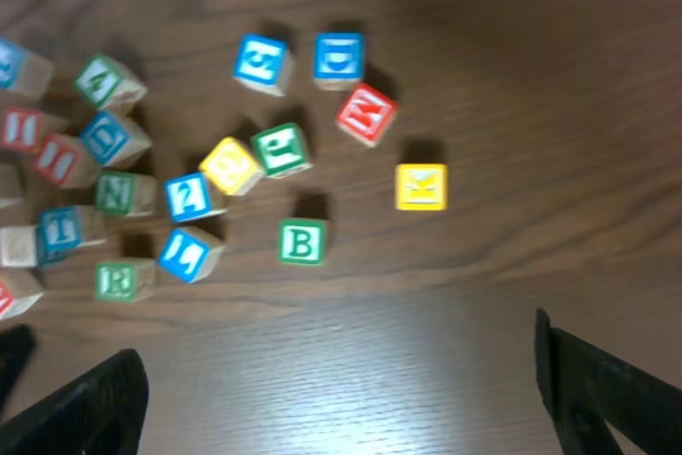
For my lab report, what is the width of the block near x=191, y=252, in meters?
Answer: Something like 0.039 meters.
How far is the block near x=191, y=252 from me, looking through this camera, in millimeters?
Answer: Its depth is about 293 millimeters.
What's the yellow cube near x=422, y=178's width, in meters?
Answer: About 0.032 meters across.
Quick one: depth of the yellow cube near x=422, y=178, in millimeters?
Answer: Roughly 270 millimeters from the viewpoint.
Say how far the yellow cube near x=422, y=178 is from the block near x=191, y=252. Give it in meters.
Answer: ~0.169 meters
